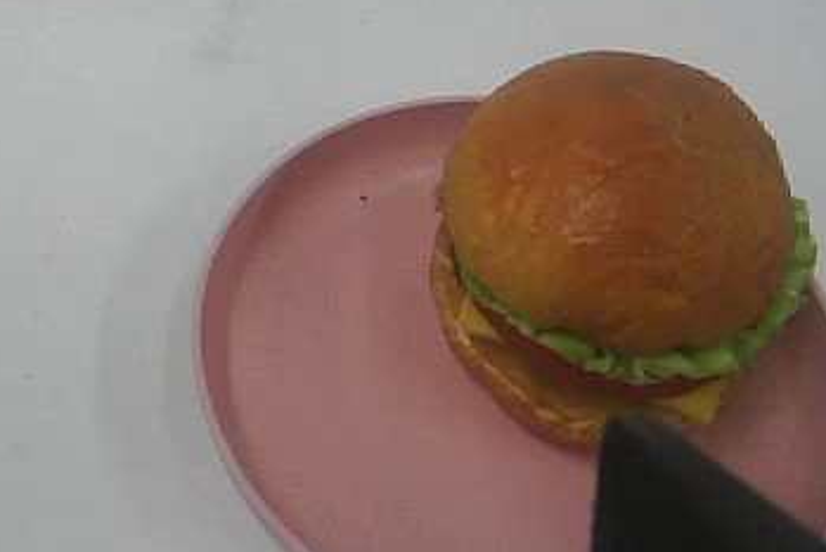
Operator: gripper has to go left to reach the burger at (623, 249)?
Robot: No
Operator: Moving forward 80 mm along where it's aimed, does the hand stay short of the burger at (623, 249)?
Robot: Yes
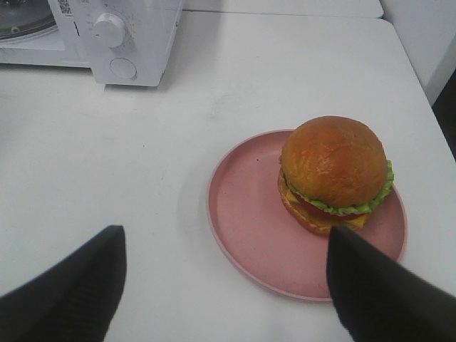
Operator: gripper has to go left to reach the pink plate at (246, 214)?
Robot: No
Operator: Moving forward 400 mm along where it's aimed, does the hand stay short of the pink plate at (246, 214)?
Robot: No
